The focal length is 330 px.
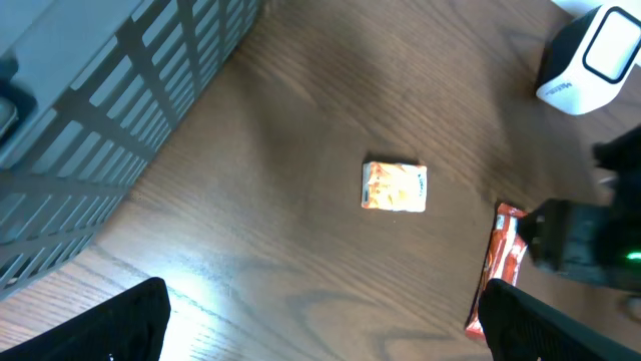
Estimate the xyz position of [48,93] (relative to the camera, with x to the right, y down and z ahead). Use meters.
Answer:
(-0.104, -0.033, 0.122)

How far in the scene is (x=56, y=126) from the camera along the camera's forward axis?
138 millimetres

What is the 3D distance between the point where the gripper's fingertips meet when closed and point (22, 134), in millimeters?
125

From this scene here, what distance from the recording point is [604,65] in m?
0.43

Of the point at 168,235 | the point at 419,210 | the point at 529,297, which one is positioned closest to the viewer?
the point at 529,297

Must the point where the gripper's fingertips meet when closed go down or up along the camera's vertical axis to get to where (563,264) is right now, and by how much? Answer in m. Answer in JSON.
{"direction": "down", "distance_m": 0.036}

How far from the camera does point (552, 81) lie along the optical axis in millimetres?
446

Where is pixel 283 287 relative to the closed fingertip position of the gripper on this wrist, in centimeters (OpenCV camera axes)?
(-4.2, 8.3, 26.4)

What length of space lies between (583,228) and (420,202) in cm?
15.0

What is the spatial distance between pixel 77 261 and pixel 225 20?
0.27 m

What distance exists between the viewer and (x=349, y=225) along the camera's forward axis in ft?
1.26

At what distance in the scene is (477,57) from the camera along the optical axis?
0.46m

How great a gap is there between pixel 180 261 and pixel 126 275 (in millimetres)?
51

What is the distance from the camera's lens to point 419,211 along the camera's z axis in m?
0.38

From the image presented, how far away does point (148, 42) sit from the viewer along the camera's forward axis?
0.550 ft

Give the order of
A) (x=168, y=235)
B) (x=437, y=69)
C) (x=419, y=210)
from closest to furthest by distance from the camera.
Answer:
1. (x=168, y=235)
2. (x=419, y=210)
3. (x=437, y=69)

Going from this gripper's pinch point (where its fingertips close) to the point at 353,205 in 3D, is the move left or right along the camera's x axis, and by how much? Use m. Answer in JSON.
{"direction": "right", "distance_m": 0.037}

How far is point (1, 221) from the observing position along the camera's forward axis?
14.3cm

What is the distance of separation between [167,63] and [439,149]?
1.105ft

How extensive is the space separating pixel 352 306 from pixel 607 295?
1.323ft

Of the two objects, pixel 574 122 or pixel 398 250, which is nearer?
pixel 398 250

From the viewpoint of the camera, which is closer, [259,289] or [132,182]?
[132,182]

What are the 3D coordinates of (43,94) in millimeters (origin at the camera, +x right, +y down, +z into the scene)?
(-105, -33, 121)

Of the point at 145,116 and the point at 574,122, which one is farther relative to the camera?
the point at 574,122

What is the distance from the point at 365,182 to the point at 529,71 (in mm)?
323

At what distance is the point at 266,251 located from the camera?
35.8 cm

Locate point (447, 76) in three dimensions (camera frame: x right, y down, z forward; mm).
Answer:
(169, -143, 442)
